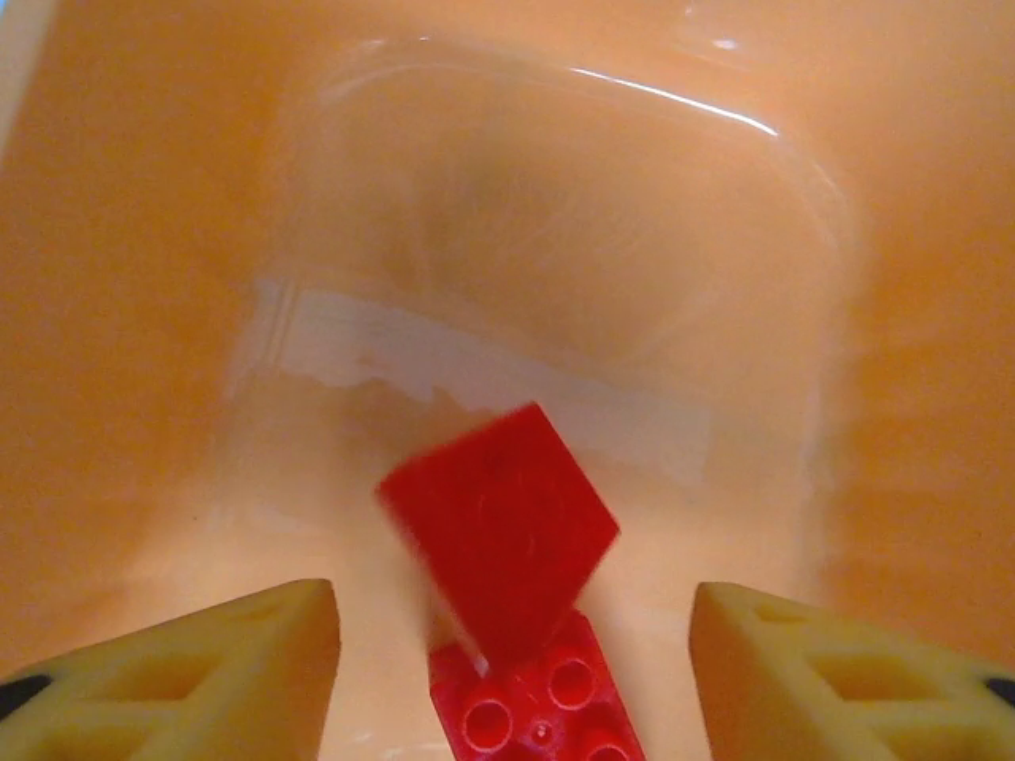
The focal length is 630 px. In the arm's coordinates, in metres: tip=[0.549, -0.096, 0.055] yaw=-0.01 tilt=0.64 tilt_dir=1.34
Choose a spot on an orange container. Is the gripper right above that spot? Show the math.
Orange container: pixel (143, 317)
Spot straight below the gripper: (499, 596)
Error right in the image ≈ -0.061 m
Error up in the image ≈ 0.047 m
Image right, in the arm's axes = (cos(yaw), sin(yaw)) = (cos(-0.01), sin(-0.01)) = (1.000, -0.010)
Image up, in the arm's axes = (-sin(yaw), cos(yaw)) = (0.010, 1.000)
Move = error right × image right + error up × image up = -0.061 × (1.000, -0.010) + 0.047 × (0.010, 1.000) = (-0.061, 0.048) m
New position = tip + move = (0.549, -0.096) + (-0.061, 0.048) = (0.488, -0.048) m
Distance to move = √((-0.061)² + 0.048²) = 0.078 m
Lined up (within 0.02 m)? 0.078 ≥ 0.02, so no
